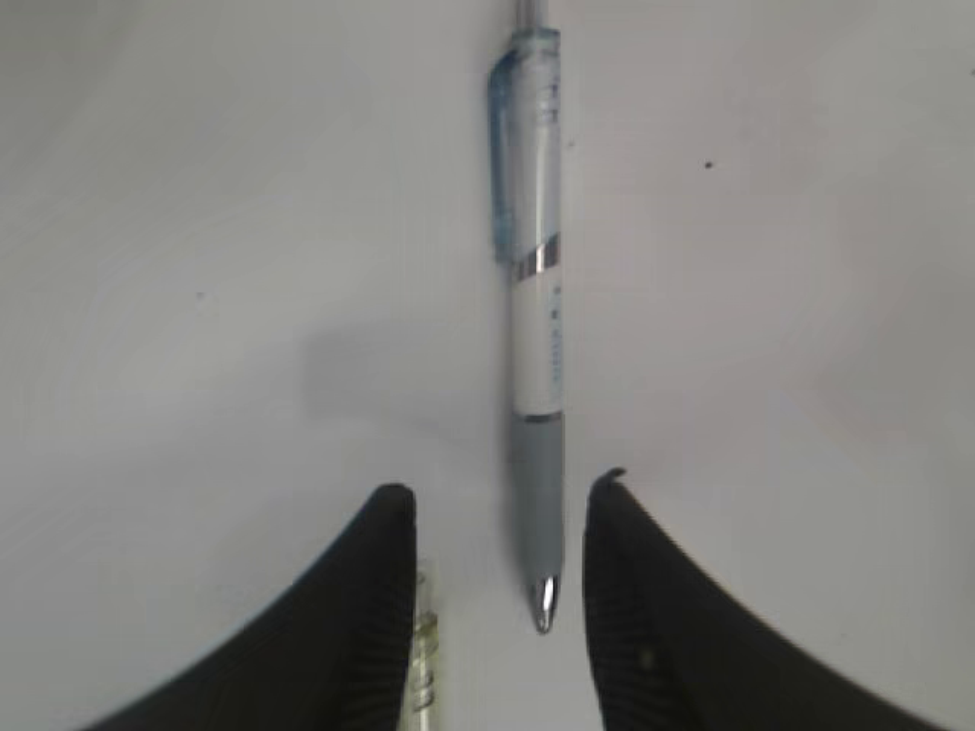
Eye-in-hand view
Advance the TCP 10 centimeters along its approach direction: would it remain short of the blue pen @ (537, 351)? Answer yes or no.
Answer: No
